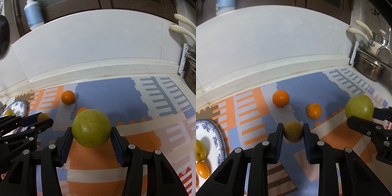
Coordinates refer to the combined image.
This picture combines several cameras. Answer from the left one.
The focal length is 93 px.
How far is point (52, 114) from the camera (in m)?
0.243
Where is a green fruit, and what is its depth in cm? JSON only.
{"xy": [91, 127], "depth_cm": 9.0}
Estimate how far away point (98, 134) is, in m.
0.090
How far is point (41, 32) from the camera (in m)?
0.208
